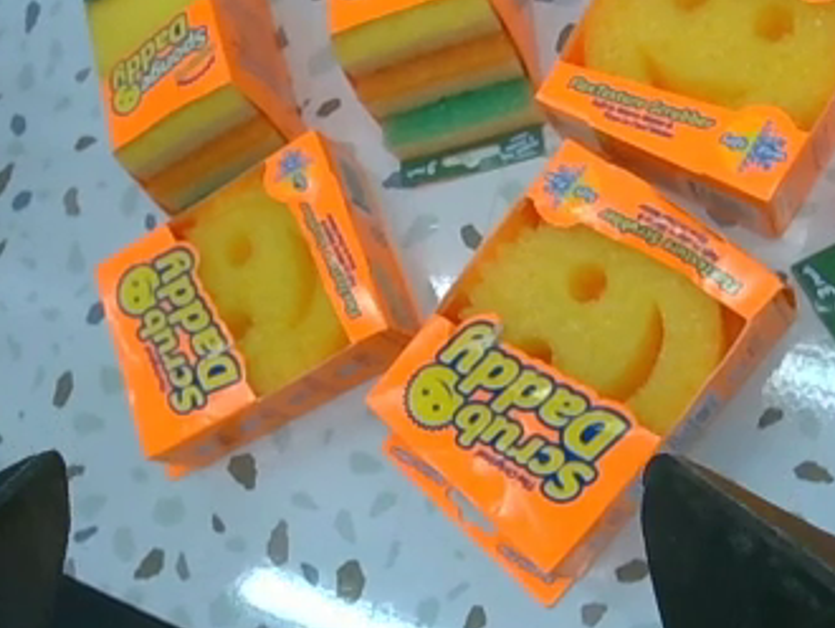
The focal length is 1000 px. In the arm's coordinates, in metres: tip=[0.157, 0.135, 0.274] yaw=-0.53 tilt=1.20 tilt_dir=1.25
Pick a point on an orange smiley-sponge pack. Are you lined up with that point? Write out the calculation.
Orange smiley-sponge pack: pixel (590, 338)
Spot straight below the gripper: (683, 572)
Offset right in the picture ≈ -0.020 m
Offset up in the picture ≈ 0.085 m
Picture right, in the arm's axes = (cos(yaw), sin(yaw)) = (cos(-0.53), sin(-0.53)) = (0.863, -0.506)
Picture up, in the arm's axes = (-sin(yaw), cos(yaw)) = (0.506, 0.863)
Move = offset right · picture right + offset up · picture up = -0.020 · (0.863, -0.506) + 0.085 · (0.506, 0.863) = (0.026, 0.083) m
Goal = tip + move = (0.157, 0.135) + (0.026, 0.083) = (0.183, 0.218) m
Length of the move = √(0.026² + 0.083²) = 0.087 m
Lined up (within 0.02 m)? 0.087 ≥ 0.02, so no
